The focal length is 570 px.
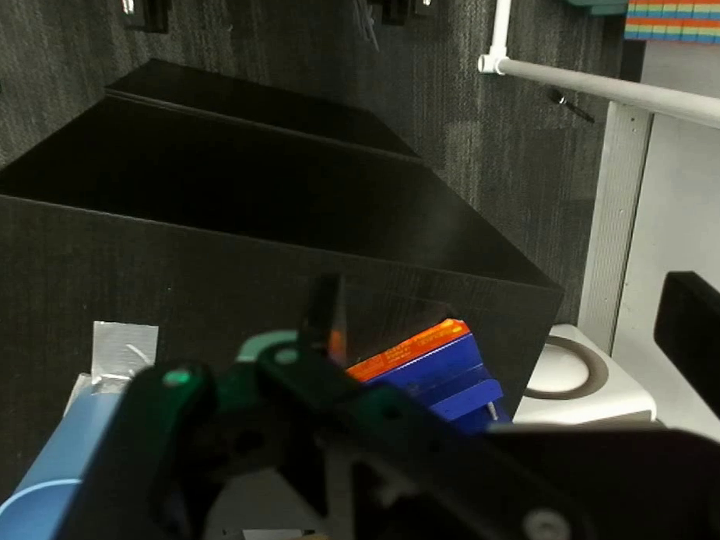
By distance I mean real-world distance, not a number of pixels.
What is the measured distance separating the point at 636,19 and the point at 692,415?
1070 mm

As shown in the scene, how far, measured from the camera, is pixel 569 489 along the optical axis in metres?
0.076

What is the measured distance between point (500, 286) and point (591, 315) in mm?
1504

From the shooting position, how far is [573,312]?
1.865 m

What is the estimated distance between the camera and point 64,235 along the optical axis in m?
0.446

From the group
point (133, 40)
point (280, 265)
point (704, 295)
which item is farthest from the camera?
point (133, 40)

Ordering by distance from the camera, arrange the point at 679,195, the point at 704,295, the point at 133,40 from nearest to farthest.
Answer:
the point at 704,295 < the point at 133,40 < the point at 679,195

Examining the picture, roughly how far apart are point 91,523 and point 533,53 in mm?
1594

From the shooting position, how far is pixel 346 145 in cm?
93.6

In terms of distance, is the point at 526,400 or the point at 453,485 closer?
the point at 453,485

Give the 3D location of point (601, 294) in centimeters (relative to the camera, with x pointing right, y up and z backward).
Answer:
(80.0, -8.1, -183.2)

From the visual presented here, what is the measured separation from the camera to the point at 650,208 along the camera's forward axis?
1616 mm

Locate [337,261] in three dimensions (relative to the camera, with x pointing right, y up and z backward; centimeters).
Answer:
(-1.9, 0.7, -48.8)

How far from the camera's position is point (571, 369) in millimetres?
1717

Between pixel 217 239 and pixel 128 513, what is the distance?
0.398 m

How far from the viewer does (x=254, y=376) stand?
4.46 inches

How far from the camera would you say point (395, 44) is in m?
1.387

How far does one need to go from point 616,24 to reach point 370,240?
4.265 ft

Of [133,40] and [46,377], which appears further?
[133,40]

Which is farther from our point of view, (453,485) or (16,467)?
(16,467)

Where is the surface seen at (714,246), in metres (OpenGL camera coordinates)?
(0.910, 0.061, -1.393)

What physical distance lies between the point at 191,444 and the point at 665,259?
174.7 centimetres

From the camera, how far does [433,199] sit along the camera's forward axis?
74.2cm
